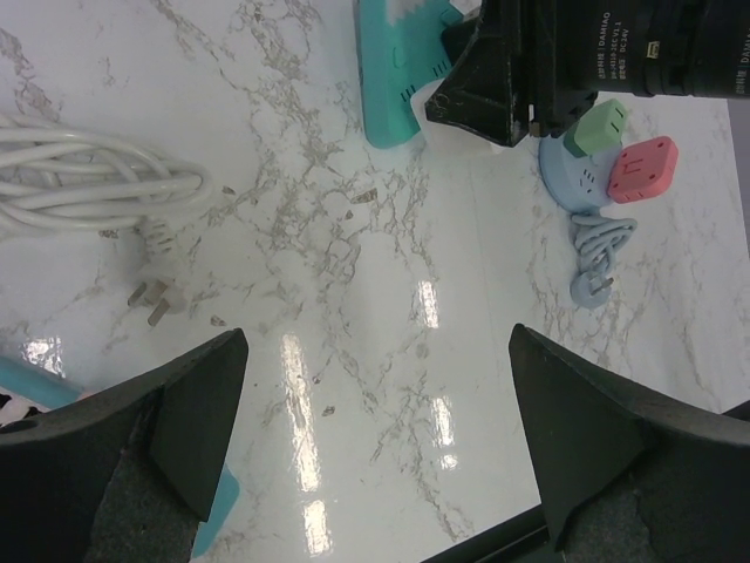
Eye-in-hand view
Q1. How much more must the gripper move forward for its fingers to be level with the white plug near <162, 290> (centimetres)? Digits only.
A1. 8.5

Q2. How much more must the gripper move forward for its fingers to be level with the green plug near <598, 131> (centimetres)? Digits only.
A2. 28.6

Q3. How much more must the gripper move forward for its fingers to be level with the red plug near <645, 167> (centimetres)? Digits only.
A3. 28.6

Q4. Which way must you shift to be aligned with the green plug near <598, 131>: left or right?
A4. right

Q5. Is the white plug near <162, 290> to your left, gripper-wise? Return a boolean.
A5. true

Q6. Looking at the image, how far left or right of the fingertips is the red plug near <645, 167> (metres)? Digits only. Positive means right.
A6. 0.257

